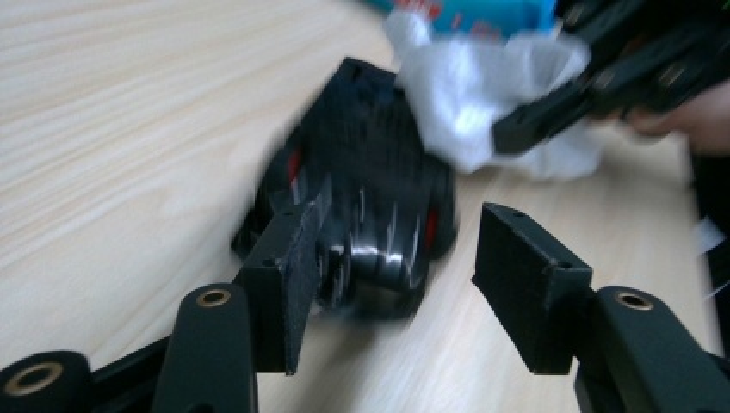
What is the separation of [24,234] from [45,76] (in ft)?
0.264

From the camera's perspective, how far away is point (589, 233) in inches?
8.58

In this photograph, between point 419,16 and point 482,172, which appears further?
point 482,172

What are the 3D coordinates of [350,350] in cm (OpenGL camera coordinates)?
(-0.5, -5.1, -13.1)

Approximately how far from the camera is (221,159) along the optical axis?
162 millimetres

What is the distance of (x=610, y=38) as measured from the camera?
165mm

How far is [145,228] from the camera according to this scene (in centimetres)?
13.3

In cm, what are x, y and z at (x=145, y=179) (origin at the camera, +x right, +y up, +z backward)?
(-8.5, 1.0, -14.4)

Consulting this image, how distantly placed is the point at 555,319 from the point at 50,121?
185mm

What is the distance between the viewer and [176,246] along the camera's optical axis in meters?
0.132

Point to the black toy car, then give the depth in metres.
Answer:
[362, 188], 0.118 metres

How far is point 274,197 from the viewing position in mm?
107

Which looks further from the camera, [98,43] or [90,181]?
[98,43]

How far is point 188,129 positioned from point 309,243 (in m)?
0.110

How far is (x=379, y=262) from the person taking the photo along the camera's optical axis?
3.97 inches

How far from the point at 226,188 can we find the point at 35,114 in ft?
0.258

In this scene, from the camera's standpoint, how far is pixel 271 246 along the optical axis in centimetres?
7.4

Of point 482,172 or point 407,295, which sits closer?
point 407,295
